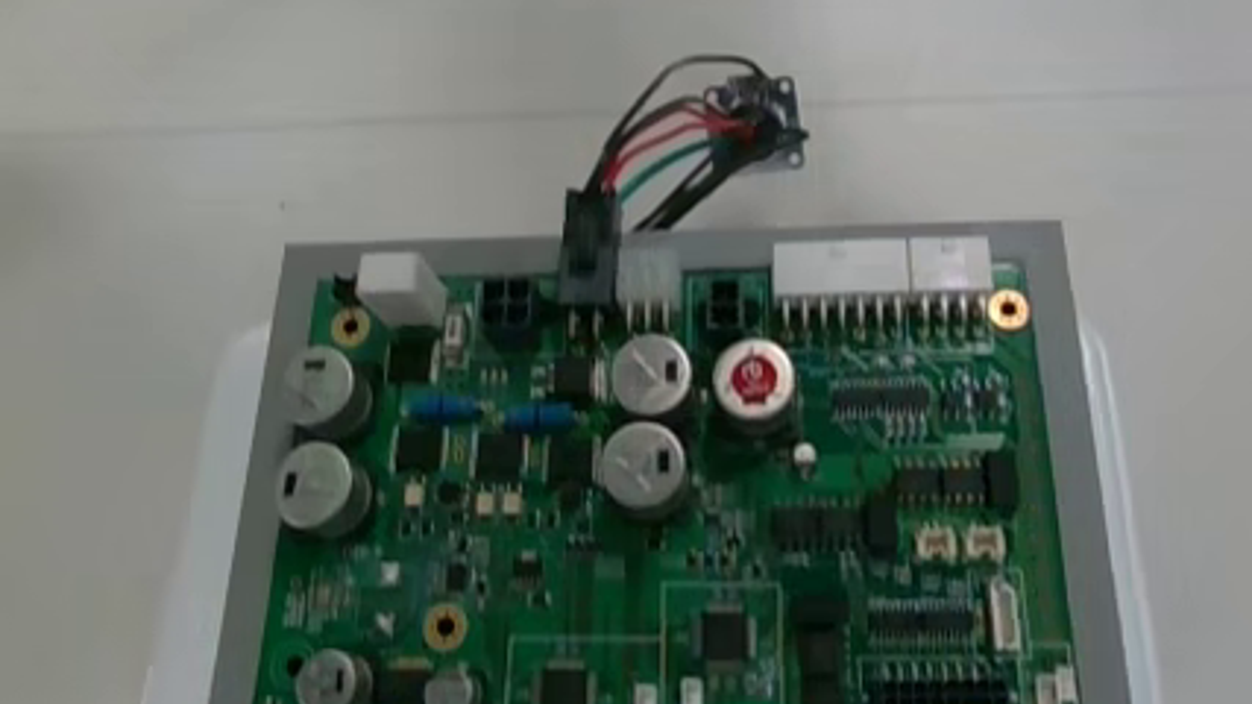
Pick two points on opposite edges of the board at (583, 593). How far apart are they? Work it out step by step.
Actual span ≈ 17.2 cm
Edge pixels: (271, 587), (1066, 603)
Span in pixels = sqrt((1066 - 271)^2 + (603 - 587)^2) = 795 px
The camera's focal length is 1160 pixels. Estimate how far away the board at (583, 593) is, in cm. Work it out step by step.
Distance = focal length * actual span / span in pixels = 1160 * 17.2 / 795 = 25.1 cm
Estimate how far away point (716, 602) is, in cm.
24.7
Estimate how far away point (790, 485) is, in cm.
25.5
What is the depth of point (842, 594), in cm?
24.3
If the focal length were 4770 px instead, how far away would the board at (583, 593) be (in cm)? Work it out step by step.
Distance = focal length * actual span / span in pixels = 4770 * 17.2 / 795 = 103.2 cm
